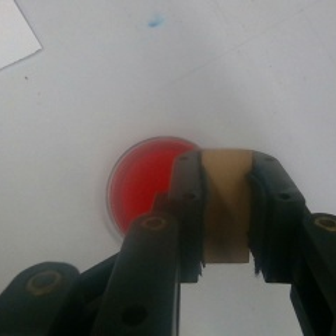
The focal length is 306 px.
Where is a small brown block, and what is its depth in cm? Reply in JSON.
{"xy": [224, 210], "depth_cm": 9.6}
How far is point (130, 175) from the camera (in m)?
0.201
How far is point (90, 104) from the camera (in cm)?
21.4
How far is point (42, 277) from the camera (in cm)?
6.0
